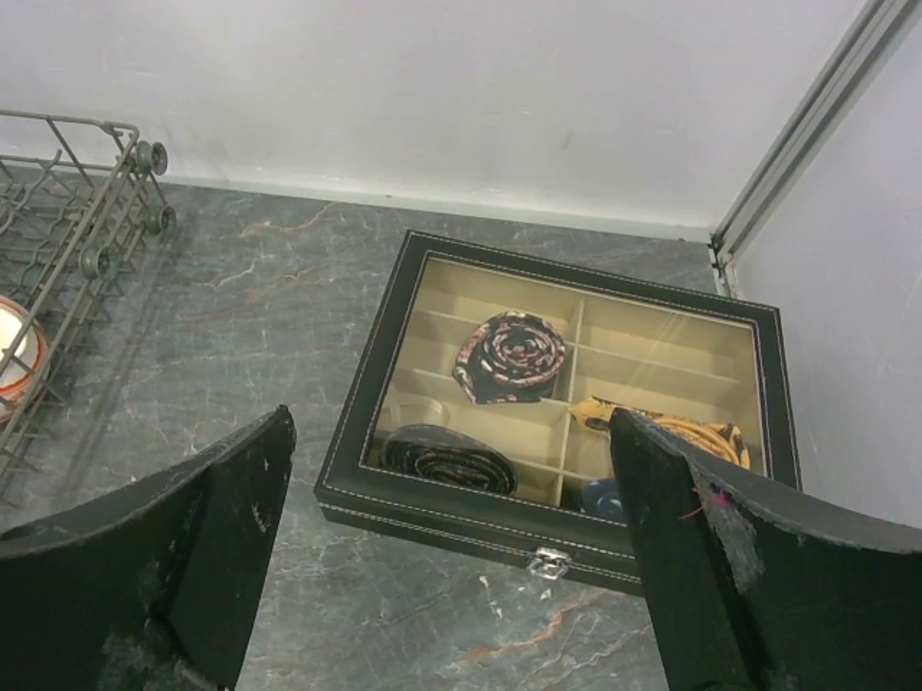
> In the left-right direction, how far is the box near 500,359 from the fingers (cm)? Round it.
Right: 4 cm.
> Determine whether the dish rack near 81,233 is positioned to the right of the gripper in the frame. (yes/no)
No.
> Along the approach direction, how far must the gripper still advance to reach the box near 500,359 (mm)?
Around 202 mm.
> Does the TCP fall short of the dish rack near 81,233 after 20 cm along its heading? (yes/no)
Yes.
